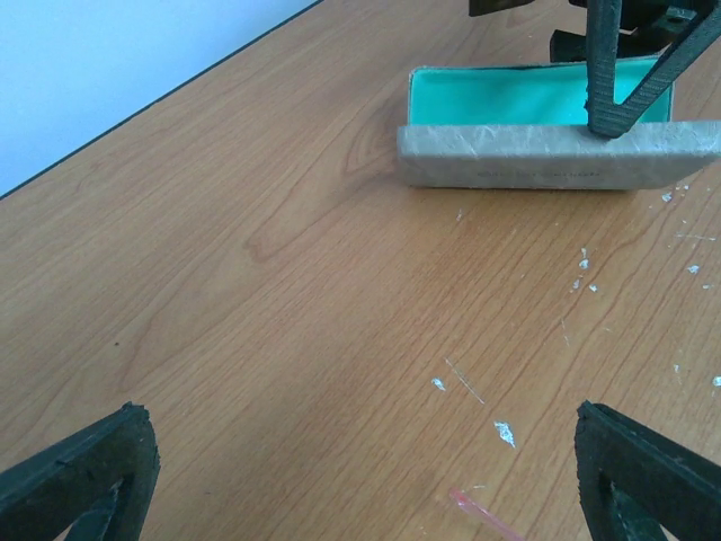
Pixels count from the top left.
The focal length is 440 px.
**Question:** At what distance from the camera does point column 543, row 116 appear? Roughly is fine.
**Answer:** 28 centimeters

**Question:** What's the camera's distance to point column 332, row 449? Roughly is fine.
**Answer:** 21 centimeters

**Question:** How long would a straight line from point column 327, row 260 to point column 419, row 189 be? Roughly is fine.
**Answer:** 8 centimeters

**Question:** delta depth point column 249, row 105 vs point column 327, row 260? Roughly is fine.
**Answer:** 10 centimeters

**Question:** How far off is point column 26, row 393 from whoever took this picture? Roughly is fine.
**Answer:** 24 centimeters

